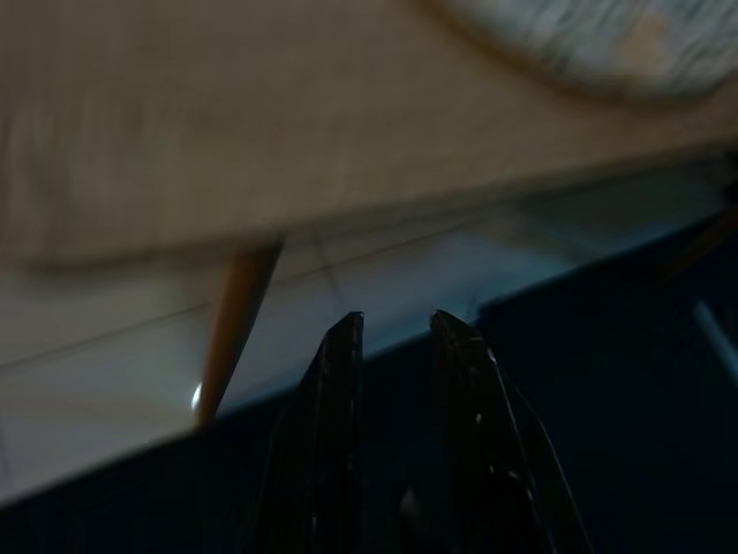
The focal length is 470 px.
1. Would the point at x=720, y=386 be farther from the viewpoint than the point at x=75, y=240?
yes
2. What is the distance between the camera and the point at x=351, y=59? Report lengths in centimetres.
about 14.0 centimeters
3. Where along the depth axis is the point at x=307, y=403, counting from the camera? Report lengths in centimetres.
about 7.8 centimeters
